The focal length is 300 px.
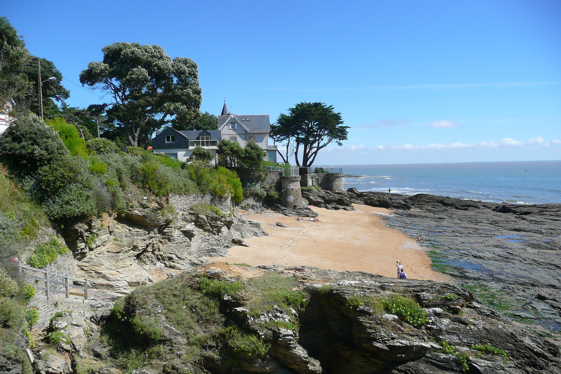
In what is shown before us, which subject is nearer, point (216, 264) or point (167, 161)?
point (216, 264)

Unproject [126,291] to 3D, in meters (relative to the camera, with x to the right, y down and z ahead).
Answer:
(-6.00, 4.09, 11.59)

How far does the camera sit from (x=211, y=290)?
9.44 meters

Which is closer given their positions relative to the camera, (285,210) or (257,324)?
(257,324)

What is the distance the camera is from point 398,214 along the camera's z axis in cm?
3597

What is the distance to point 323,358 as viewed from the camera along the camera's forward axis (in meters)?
8.88

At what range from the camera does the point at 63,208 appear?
40.0 feet

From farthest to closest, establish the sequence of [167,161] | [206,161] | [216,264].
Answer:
[206,161]
[167,161]
[216,264]

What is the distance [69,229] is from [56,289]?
293 centimetres

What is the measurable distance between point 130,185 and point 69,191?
3816 millimetres

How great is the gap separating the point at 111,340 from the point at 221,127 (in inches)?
1426

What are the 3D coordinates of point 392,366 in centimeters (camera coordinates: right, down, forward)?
(300, 478, 793)

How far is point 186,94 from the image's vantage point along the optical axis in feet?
92.8

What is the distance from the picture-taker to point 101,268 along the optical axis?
12820mm

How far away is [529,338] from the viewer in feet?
27.7

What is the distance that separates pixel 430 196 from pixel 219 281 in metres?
41.2

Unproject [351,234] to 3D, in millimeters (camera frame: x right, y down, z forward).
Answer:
(6195, 4117, 25844)

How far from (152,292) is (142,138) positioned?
35.7 metres

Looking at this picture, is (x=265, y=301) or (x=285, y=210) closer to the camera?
(x=265, y=301)

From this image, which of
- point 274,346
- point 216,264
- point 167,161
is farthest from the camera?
point 167,161

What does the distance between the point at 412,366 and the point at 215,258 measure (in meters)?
12.3

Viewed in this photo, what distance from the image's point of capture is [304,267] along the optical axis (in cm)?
1255

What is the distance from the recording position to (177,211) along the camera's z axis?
1855 centimetres
